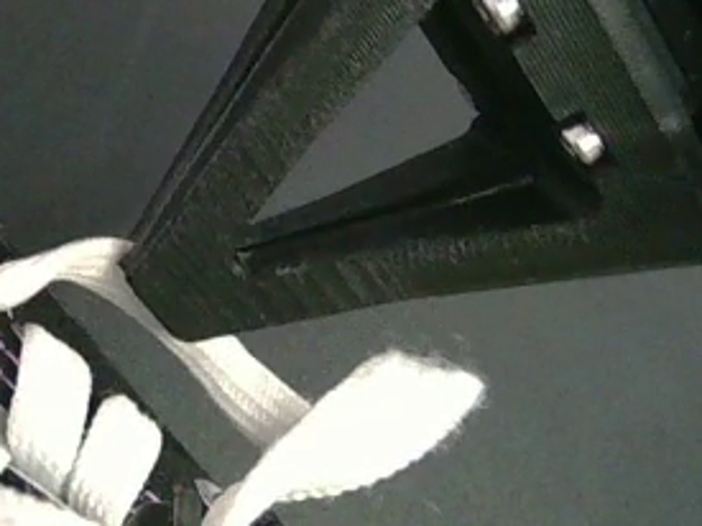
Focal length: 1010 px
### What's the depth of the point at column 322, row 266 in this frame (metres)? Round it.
0.14 metres

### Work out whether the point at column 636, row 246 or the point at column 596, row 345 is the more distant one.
the point at column 596, row 345

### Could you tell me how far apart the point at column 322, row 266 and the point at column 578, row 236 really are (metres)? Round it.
0.03 metres

